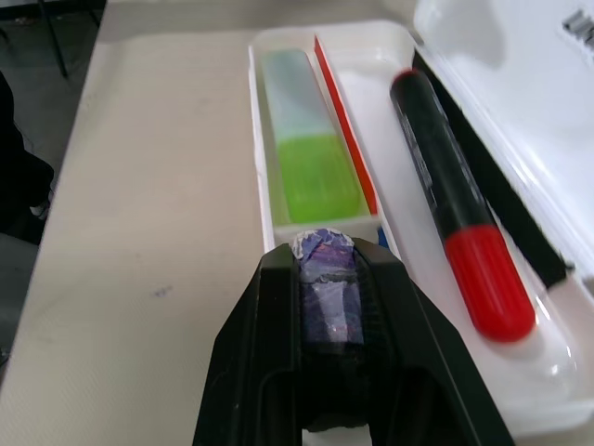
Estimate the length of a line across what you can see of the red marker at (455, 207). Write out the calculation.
Physical size ≈ 1.7 cm
Opposite edges: (434, 217), (481, 197)
Apparent size = √((481 - 434)² + (217 - 197)²) = 51 px
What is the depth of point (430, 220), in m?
0.147
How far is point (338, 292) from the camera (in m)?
0.074
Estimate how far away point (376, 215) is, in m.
0.131
